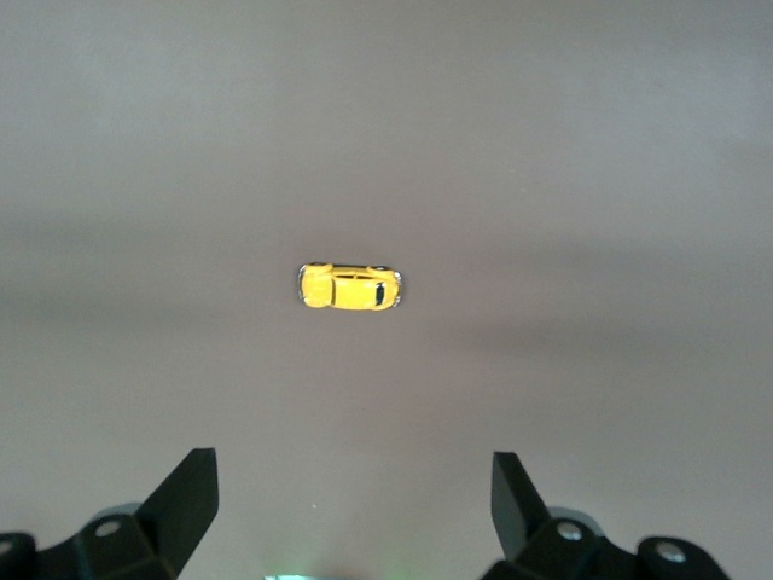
forward gap from fingertips along the gripper's pointing direction to the yellow beetle car: 34 cm
the yellow beetle car up/down offset (gripper frame): up: 3 cm
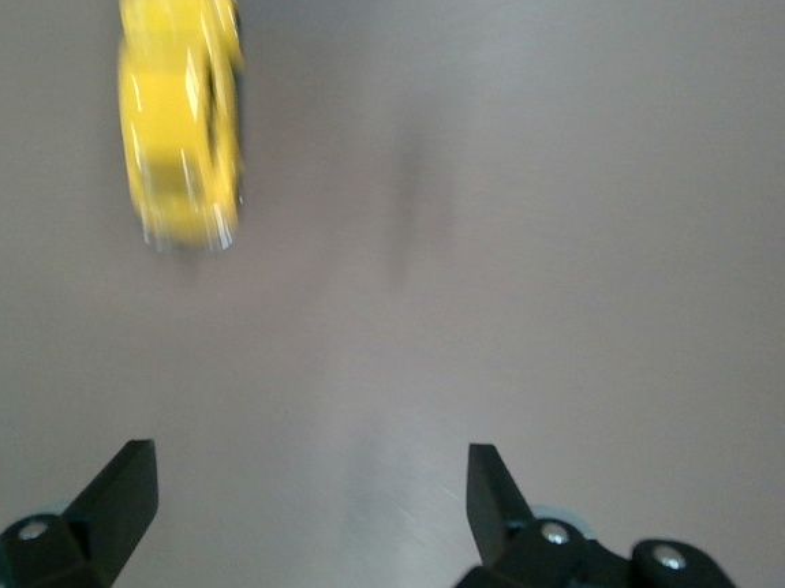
forward gap from fingertips along the gripper's pointing direction to the yellow beetle car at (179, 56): 5 cm
the yellow beetle car up/down offset (gripper frame): up: 13 cm
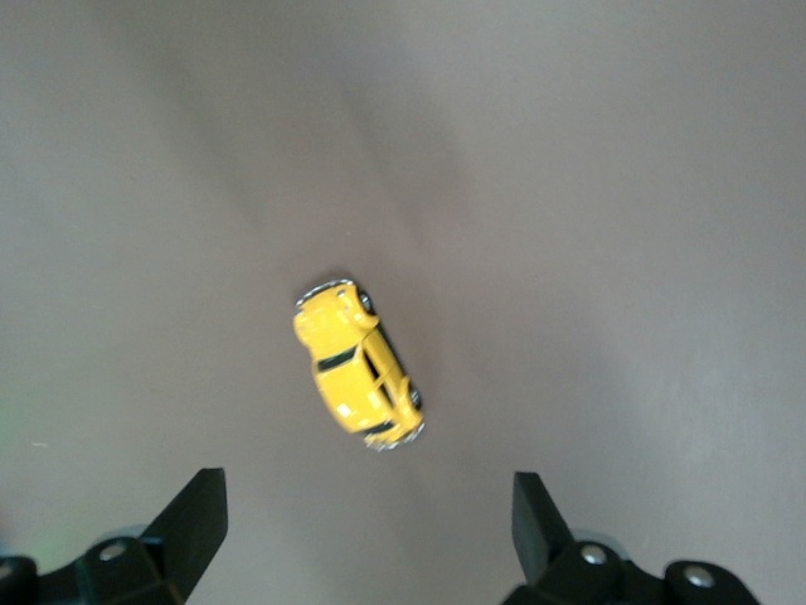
forward gap from fingertips along the gripper's pointing direction to the yellow beetle car: 12 cm
